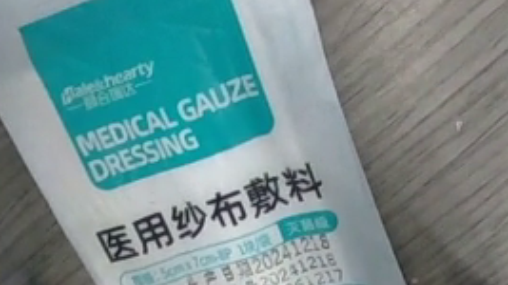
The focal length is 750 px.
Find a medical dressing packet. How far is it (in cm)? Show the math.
Position in the image: (155, 76)
Opposite edges: (70, 238), (349, 137)
Span in the image = sqrt((349 - 70)^2 + (238 - 137)^2) = 297 px
True span: about 5.6 cm
Distance from the camera = focal length * true span / span in the image = 750 * 5.6 / 297 = 14.1 cm
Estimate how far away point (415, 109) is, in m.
0.132
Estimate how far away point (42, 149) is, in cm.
13.6
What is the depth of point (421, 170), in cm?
13.7
